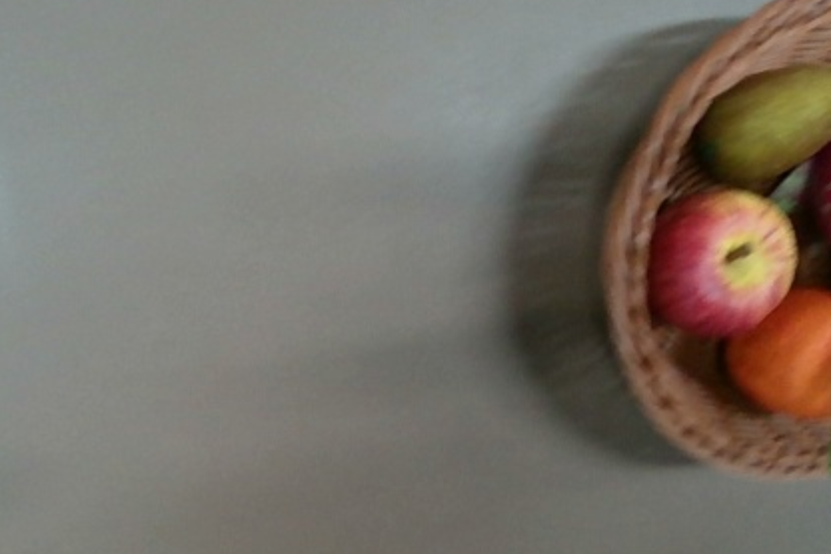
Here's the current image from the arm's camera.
- Hey, quick question: would the red-and-yellow apple at (722,245) be too wide for the gripper if the fingers open to 13 centimetres? Write 1 for yes and 0 for no.
- 0
- Holding the camera still, in which sideways direction must the red-and-yellow apple at (722,245) be moved to be centred in the image?
- Left
